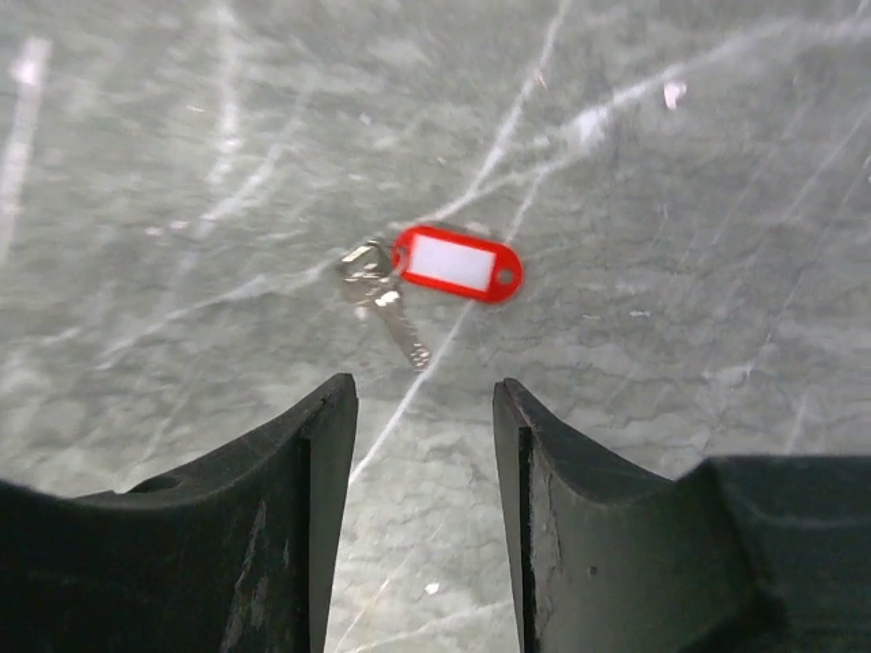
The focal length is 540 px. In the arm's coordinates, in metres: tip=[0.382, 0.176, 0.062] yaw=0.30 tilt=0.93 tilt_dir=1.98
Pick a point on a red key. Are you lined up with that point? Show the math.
Red key: at (442, 259)
Going straight down, the gripper lands at: (457, 372)
Offset right in the picture ≈ -0.005 m
Offset up in the picture ≈ 0.042 m
Picture right, in the arm's axes = (cos(yaw), sin(yaw)) = (cos(0.30), sin(0.30)) = (0.955, 0.296)
Picture up, in the arm's axes = (-sin(yaw), cos(yaw)) = (-0.296, 0.955)
Move = offset right * picture right + offset up * picture up = -0.005 * (0.955, 0.296) + 0.042 * (-0.296, 0.955) = (-0.017, 0.039) m
New position = tip + move = (0.382, 0.176) + (-0.017, 0.039) = (0.365, 0.215) m
Distance to move = sqrt((-0.017)^2 + 0.039^2) = 0.043 m
Lined up (within 0.02 m)? 0.043 >= 0.02, so no
